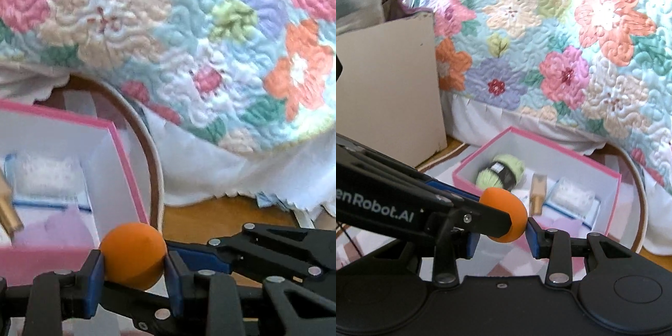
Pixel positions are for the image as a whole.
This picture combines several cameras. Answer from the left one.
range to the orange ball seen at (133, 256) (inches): 5.5
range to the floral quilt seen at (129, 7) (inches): 13.0
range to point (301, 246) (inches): 7.0
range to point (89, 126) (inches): 17.0
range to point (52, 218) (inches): 15.1
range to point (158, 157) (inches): 19.7
